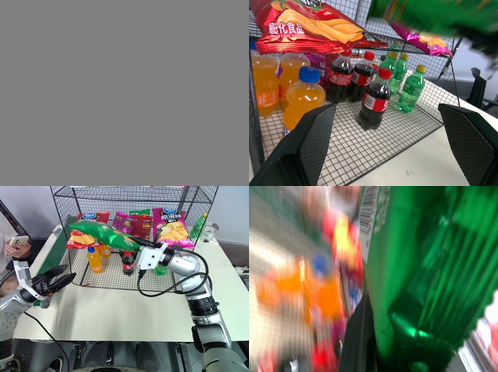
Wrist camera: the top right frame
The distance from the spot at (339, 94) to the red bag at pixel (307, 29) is 25.9 cm.
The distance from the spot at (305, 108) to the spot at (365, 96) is 14.4 cm.
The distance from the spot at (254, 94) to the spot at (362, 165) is 22.1 cm.
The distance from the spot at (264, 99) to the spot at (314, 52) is 21.1 cm.
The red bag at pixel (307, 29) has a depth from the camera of 15.0 cm.
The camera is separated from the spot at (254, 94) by 13.5 cm.
